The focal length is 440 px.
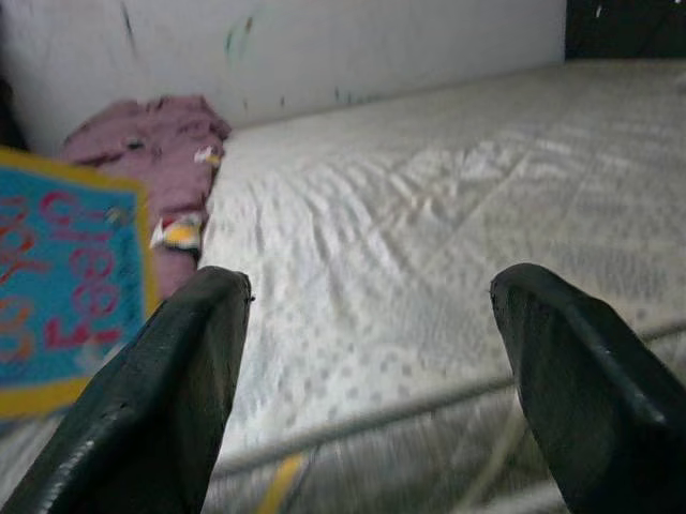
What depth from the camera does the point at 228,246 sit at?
21.68 inches

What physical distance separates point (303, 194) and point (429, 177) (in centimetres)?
19.6

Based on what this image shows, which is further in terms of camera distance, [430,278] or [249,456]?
[430,278]

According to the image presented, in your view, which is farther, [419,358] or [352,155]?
[352,155]

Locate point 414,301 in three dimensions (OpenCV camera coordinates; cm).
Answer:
(6.0, 4.0, 36.5)

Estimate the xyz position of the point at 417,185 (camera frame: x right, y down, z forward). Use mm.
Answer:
(108, -99, 630)

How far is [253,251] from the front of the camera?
52.6 cm

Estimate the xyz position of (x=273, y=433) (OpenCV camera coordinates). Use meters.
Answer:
(-0.042, 0.109, 0.265)

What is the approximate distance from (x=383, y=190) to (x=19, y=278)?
1.527 feet

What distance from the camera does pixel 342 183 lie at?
2.308ft

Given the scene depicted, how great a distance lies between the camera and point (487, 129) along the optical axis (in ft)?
2.851

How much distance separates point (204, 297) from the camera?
0.077 meters

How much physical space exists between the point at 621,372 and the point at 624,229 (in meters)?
0.421

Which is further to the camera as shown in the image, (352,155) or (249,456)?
(352,155)

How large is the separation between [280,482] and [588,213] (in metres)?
0.400

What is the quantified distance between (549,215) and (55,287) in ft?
1.496

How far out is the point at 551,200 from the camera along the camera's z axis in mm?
501

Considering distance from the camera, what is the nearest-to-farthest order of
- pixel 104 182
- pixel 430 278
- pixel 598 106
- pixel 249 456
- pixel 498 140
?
pixel 249 456 < pixel 104 182 < pixel 430 278 < pixel 498 140 < pixel 598 106

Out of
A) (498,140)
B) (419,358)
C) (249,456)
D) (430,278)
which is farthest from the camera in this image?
(498,140)

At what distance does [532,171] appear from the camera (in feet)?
1.968

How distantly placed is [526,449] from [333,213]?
1.280 ft

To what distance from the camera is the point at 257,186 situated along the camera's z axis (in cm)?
77.4

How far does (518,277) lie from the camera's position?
3.65 inches
